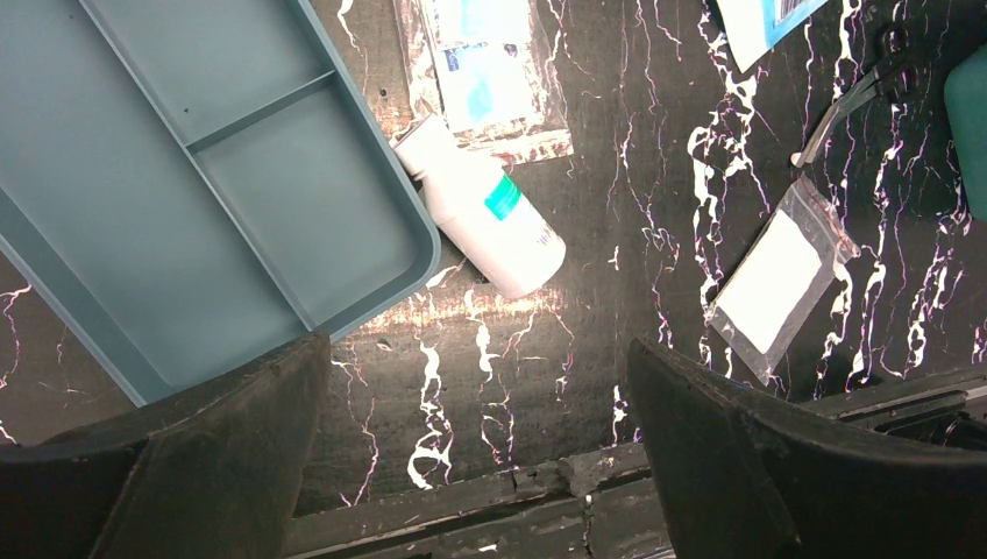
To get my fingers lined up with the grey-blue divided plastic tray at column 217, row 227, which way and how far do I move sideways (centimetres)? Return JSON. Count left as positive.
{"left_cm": 12.7}

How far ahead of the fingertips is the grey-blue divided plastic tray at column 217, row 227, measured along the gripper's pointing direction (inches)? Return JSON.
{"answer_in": 3.7}

